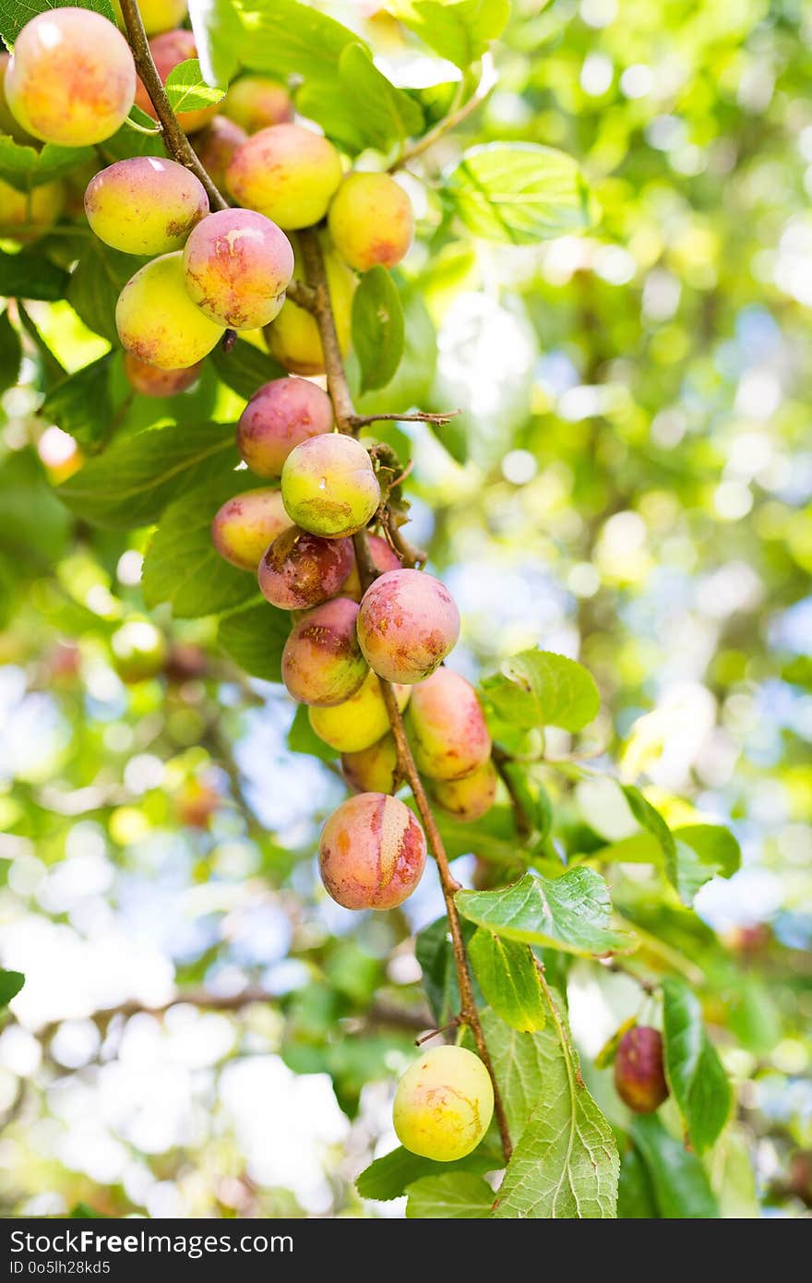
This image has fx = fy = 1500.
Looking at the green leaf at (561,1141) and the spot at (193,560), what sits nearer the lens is the green leaf at (561,1141).
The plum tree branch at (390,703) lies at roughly 0.453 m from the camera.
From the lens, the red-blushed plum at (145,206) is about 0.406 m away.
